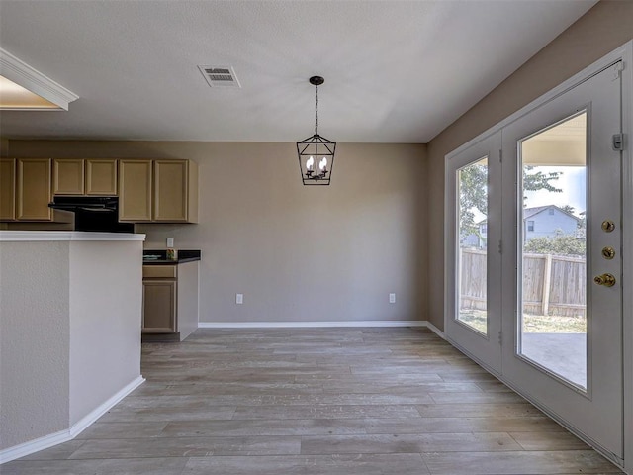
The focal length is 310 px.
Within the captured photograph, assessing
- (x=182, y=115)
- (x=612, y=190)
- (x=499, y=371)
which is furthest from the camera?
(x=182, y=115)

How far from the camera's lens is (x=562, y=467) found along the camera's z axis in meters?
1.60

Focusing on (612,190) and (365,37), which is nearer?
(612,190)

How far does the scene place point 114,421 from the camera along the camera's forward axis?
200 cm

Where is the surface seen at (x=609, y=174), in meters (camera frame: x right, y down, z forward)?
(1.55, -0.33, 1.65)

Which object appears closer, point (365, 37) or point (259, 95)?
point (365, 37)

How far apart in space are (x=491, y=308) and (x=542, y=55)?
1955 millimetres

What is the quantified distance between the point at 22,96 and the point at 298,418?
3841mm

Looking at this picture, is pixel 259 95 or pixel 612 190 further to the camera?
pixel 259 95

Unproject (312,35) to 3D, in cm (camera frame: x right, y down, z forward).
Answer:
(-3, -130, 200)

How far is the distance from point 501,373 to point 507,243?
1060 mm

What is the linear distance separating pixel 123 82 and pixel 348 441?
3.18 meters

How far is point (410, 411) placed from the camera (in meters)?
2.11

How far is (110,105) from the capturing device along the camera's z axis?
3.07 metres

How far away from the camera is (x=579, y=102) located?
72.2 inches

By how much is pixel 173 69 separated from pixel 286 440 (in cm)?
273

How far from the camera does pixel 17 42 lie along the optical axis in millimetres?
2088

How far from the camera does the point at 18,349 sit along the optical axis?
5.64ft

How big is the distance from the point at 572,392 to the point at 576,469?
0.43m

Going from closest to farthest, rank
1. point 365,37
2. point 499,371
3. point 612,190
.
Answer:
point 612,190, point 365,37, point 499,371

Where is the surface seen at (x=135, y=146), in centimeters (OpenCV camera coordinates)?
(-242, -121, 415)

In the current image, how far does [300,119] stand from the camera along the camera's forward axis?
133 inches

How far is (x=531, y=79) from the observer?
7.34 feet
